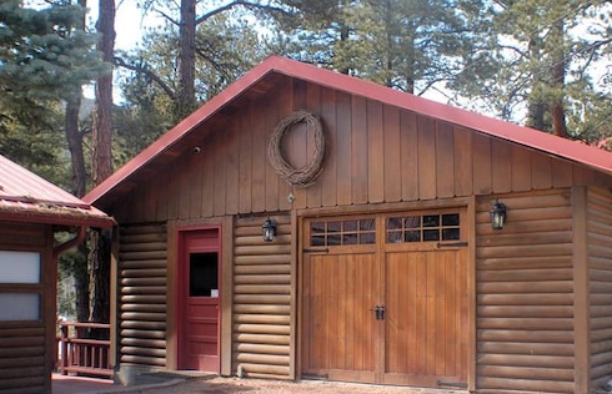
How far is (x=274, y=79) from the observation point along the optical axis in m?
11.0

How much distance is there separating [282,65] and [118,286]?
4.86m

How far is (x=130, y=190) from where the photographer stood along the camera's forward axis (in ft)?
41.8

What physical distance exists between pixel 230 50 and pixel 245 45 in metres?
2.09

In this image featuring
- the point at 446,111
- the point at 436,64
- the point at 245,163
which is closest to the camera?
the point at 446,111

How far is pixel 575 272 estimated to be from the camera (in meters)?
8.41

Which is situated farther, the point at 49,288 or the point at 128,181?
the point at 128,181

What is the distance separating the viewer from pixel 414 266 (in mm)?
9722

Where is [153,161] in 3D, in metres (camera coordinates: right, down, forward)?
(-2.31, -0.54, 11.84)

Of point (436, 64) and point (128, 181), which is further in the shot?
point (436, 64)

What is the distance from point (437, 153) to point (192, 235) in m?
4.42

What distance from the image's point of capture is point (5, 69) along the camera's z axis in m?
8.32

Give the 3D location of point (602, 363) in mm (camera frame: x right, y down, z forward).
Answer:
(3384, 1902, 8737)

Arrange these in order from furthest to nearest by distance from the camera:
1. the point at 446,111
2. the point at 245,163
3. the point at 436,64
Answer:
the point at 436,64
the point at 245,163
the point at 446,111

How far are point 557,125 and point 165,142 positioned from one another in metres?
10.6

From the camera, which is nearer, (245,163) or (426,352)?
(426,352)

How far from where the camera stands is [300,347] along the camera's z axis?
10668 mm

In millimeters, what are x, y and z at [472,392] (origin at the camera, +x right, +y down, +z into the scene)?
(1946, 2281, 8993)

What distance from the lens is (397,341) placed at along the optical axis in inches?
385

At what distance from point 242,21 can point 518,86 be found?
990cm

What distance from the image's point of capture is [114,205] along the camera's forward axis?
42.8ft

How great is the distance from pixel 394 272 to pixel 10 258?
4719 mm

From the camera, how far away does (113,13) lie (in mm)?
17680
